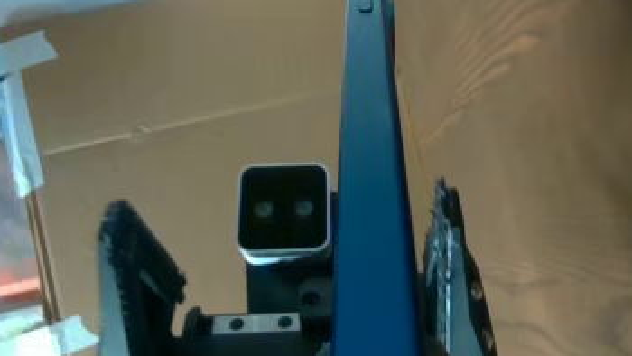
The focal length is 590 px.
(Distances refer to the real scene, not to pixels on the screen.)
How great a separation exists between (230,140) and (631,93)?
644 millimetres

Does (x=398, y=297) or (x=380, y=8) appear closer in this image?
(x=398, y=297)

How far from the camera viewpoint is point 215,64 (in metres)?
0.903

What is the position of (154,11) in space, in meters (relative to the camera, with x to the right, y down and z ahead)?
(-0.244, -0.253, 0.914)

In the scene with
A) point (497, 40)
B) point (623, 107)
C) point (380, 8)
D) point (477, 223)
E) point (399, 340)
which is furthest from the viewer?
point (477, 223)

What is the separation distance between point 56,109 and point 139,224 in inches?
31.08

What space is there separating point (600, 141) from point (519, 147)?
13.7 centimetres

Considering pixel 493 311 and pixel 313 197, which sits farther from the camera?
pixel 493 311

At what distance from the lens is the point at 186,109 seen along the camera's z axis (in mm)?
890

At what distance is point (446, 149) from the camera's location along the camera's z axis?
0.732 m

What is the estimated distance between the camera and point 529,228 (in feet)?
1.673

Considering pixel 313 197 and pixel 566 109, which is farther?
pixel 566 109

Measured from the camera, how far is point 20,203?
0.870 meters

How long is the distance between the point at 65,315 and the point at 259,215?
27.60 inches

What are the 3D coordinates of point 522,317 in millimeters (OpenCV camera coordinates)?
(211, 142, 581)

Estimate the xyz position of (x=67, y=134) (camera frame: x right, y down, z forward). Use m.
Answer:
(-0.359, -0.063, 0.883)

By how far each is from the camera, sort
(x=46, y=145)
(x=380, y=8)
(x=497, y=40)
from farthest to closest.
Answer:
(x=46, y=145), (x=497, y=40), (x=380, y=8)

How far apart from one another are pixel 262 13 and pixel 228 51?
0.082 metres

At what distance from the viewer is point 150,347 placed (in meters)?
0.186

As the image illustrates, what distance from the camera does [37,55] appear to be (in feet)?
2.955

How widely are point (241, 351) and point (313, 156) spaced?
0.663 m

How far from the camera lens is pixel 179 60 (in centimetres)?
90.3

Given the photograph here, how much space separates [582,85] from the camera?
36.5 cm
